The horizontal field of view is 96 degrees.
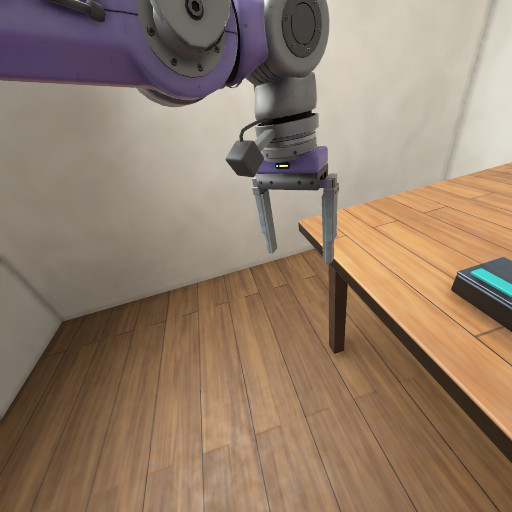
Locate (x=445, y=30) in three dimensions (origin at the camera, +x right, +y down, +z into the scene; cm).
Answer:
(121.0, -143.9, 147.6)

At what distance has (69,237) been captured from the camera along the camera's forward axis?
1594 millimetres

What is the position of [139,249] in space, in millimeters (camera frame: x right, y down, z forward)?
(-883, -49, 1753)

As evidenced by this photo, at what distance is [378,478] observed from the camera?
853mm

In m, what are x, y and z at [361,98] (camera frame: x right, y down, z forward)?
(0.715, -1.068, 1.568)

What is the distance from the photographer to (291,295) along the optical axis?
5.573ft

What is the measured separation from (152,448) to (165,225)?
1296mm

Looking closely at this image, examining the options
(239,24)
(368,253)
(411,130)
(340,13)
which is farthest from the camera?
(411,130)

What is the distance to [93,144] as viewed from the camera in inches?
53.52

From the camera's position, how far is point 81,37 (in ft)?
0.44

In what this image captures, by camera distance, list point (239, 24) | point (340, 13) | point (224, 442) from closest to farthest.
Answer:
point (239, 24) < point (224, 442) < point (340, 13)

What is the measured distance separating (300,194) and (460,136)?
4.463 feet

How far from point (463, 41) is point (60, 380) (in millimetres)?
3410

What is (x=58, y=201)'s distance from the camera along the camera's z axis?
1.47 meters

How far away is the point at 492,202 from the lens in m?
0.81

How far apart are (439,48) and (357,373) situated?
2108 mm

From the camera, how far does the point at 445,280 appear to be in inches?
22.10

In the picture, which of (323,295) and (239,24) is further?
(323,295)

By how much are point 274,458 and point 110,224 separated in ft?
5.43

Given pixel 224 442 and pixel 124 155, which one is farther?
pixel 124 155

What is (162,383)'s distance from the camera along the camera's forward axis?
1312 mm

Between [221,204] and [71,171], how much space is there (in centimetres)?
92.8

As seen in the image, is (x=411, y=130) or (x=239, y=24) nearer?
(x=239, y=24)
